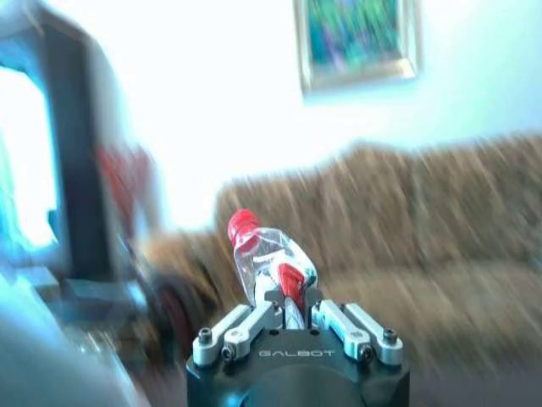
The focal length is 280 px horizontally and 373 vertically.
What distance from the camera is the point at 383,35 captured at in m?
1.90

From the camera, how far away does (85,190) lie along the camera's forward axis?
2.28m

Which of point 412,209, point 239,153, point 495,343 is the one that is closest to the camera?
point 495,343

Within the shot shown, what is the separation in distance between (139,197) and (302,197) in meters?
1.39

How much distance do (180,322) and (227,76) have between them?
1.46 meters

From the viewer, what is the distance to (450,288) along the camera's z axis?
1283 mm

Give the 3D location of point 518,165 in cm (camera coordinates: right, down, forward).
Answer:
(132.8, -17.0, 148.3)

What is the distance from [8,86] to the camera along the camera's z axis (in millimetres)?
2172

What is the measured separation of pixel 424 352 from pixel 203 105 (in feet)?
6.37

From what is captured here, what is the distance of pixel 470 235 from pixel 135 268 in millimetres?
2205

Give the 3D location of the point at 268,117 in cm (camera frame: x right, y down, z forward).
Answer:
(-4.5, -52.0, 211.7)

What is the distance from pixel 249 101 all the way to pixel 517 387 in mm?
1929

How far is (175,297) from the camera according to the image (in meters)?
1.32

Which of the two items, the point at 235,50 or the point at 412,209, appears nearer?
the point at 412,209

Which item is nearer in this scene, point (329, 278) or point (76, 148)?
point (329, 278)

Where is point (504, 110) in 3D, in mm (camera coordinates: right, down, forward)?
(1488, -469, 1765)

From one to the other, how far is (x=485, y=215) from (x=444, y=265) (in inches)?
11.71

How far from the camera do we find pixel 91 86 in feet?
7.93

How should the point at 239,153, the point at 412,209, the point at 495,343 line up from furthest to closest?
the point at 239,153 → the point at 412,209 → the point at 495,343

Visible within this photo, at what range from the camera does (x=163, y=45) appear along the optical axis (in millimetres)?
2273

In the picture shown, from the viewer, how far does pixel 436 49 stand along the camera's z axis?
1.84 meters

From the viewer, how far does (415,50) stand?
186.4 cm
